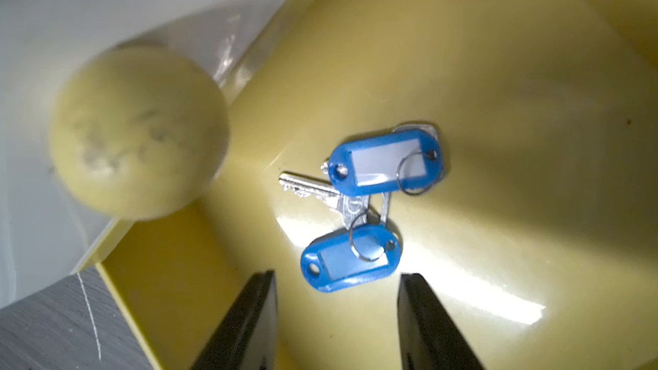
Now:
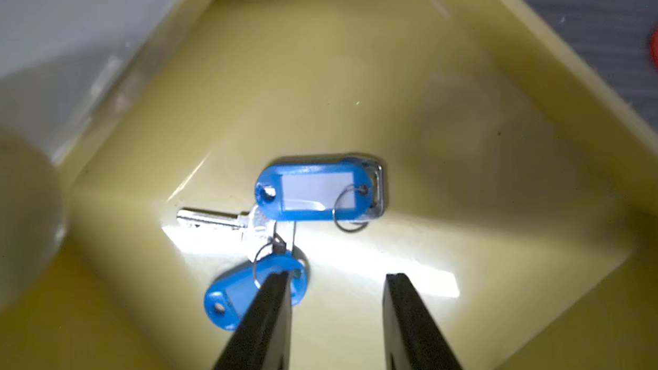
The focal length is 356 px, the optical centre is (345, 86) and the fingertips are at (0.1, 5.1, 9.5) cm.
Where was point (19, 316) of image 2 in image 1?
[156, 249]
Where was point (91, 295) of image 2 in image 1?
[207, 242]
